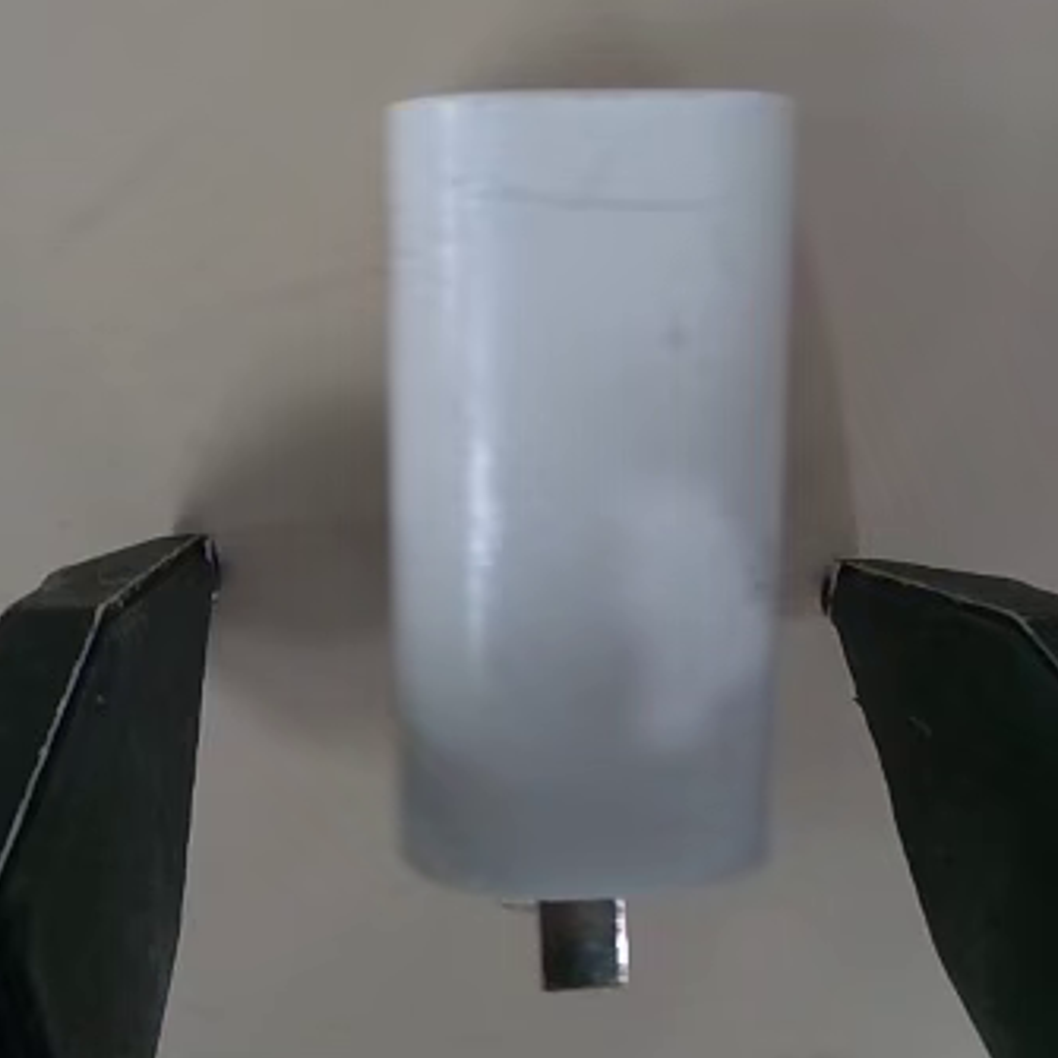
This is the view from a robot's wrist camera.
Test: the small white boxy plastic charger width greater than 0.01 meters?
yes
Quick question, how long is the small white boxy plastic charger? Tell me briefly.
0.054 meters or so.
